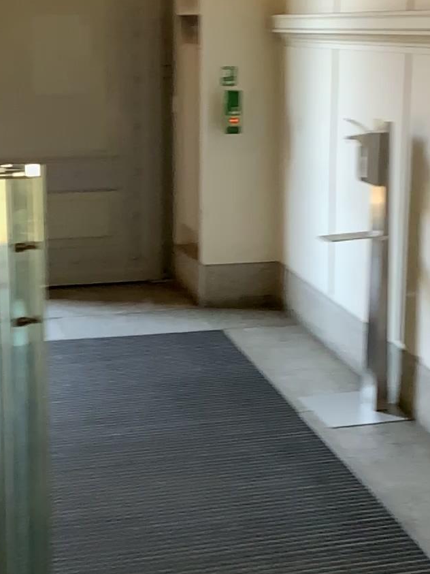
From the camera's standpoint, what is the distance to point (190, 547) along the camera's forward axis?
3761mm

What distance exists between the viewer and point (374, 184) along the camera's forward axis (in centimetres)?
490

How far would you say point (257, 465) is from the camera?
4451mm

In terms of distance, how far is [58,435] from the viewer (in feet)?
15.4

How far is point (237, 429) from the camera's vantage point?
4826 millimetres

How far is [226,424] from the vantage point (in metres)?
4.89
